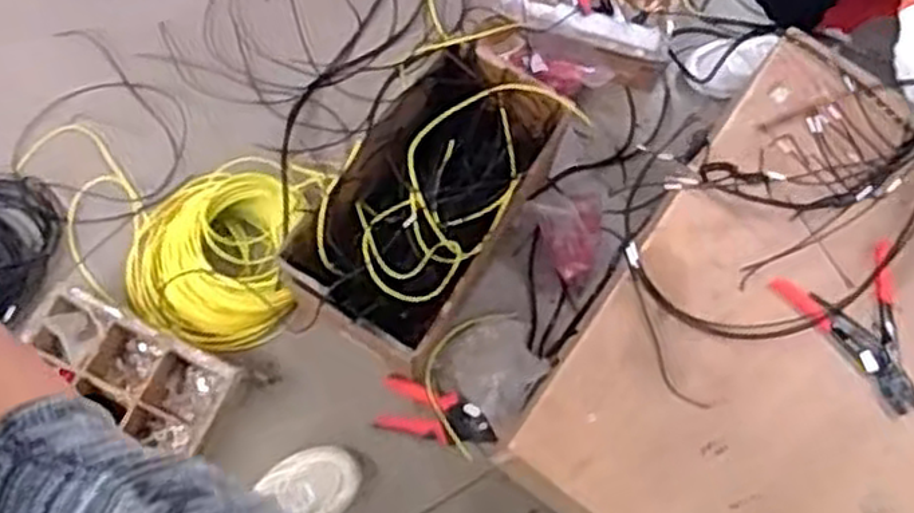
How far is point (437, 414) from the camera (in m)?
1.276
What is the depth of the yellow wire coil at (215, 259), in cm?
132.2
